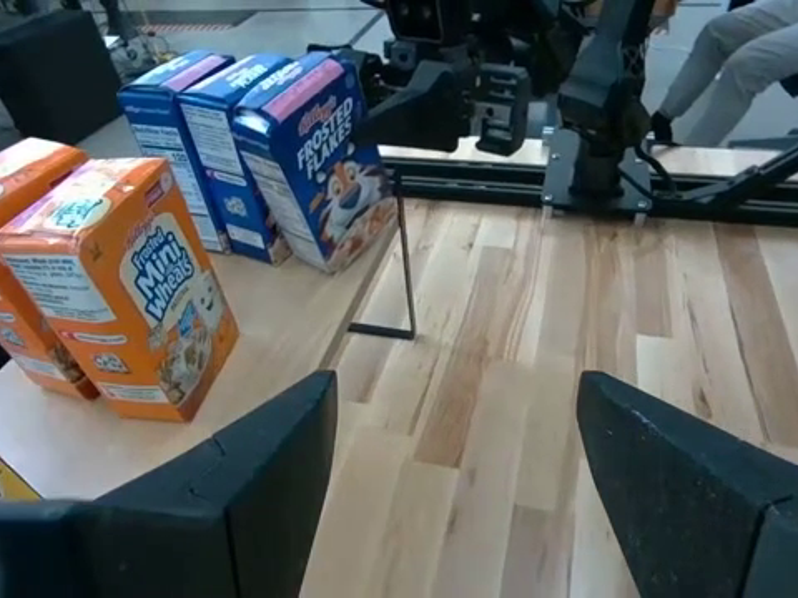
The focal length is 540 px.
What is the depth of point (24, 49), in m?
2.669
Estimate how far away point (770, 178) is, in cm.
58.6
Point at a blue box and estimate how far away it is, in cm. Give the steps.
Pixel: (321, 180)
Opposite edges: (277, 71), (365, 247)
Size in the image = √((365 - 277)² + (247 - 71)²) = 197 px
Real size ≈ 12.9 cm
Distance from the camera = focal length × real size / size in the image = 540 × 12.9 / 197 = 35.4 cm
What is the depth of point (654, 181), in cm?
66.5
